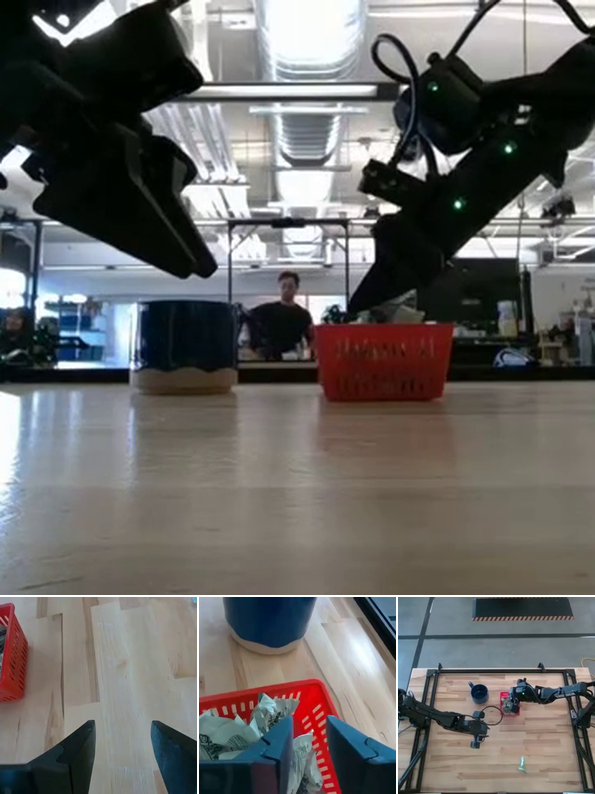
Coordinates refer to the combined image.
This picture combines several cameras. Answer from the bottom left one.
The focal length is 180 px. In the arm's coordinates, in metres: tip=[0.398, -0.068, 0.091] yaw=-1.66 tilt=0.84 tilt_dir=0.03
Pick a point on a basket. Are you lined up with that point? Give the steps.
Basket: at (13, 669)
Where the gripper would land if lowered straight down: (128, 752)
Error right in the picture ≈ -0.121 m
Error up in the picture ≈ 0.085 m
Picture right, in the arm's axes = (cos(yaw), sin(yaw)) = (cos(-1.66), sin(-1.66)) = (-0.089, -0.996)
Picture up, in the arm's axes = (-sin(yaw), cos(yaw)) = (0.996, -0.089)
Move = error right · picture right + error up · picture up = -0.121 · (-0.089, -0.996) + 0.085 · (0.996, -0.089) = (0.095, 0.113) m
Goal = tip + move = (0.398, -0.068) + (0.095, 0.113) = (0.493, 0.045) m
Length of the move = √(0.095² + 0.113²) = 0.148 m
Lined up (within 0.02 m)? 0.148 ≥ 0.02, so no
